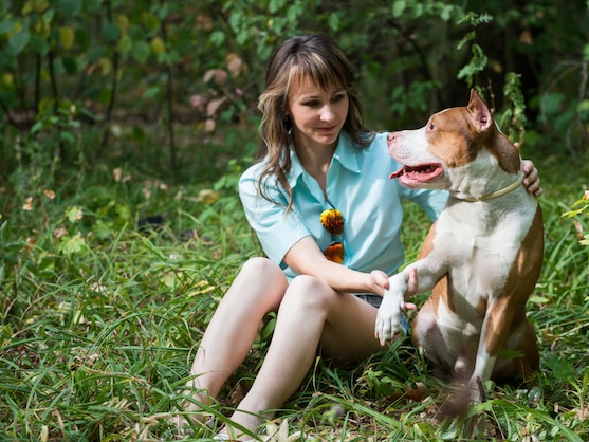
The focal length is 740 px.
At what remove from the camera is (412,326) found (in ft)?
8.93

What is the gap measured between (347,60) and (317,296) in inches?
36.9

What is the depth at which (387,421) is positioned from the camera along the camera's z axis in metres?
2.27

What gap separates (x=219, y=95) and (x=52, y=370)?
325 centimetres

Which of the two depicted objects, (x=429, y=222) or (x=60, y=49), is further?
(x=60, y=49)

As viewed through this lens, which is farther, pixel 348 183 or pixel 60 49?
pixel 60 49

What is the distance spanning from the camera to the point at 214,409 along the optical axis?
2267 millimetres

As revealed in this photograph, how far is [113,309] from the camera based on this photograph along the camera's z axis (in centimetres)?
306

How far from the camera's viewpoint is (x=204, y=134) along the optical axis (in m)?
6.80

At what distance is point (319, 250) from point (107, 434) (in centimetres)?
99

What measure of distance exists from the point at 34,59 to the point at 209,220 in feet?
12.1

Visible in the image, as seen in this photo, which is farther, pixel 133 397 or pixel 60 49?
pixel 60 49

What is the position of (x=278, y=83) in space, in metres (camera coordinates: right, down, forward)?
(-0.06, -0.52, 2.81)

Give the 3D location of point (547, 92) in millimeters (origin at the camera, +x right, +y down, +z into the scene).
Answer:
(1831, -931, 5382)

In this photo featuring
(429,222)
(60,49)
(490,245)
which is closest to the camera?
(490,245)

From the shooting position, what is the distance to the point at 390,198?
2.80 meters

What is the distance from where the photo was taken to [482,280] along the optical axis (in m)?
2.36

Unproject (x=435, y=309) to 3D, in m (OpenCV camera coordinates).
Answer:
(0.49, 0.31, 2.60)

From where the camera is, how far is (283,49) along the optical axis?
9.27 feet

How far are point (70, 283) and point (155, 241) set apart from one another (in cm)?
69

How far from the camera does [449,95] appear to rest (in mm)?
6681

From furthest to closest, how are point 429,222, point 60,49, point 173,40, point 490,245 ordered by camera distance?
point 60,49 > point 173,40 > point 429,222 > point 490,245

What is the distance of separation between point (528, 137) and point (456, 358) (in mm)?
3439
